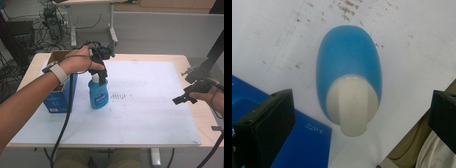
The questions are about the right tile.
The physical width of the white cap @ x=351, y=104 comes out to 3.1 cm.
